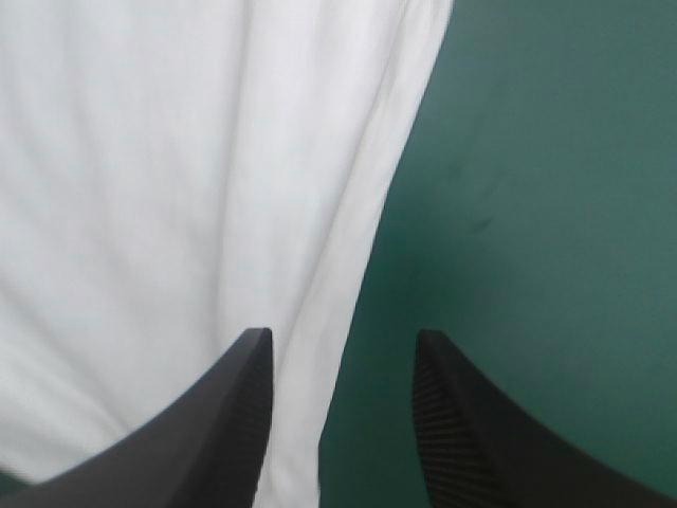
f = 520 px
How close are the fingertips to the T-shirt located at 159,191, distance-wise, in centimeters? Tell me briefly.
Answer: approx 12.0 centimeters
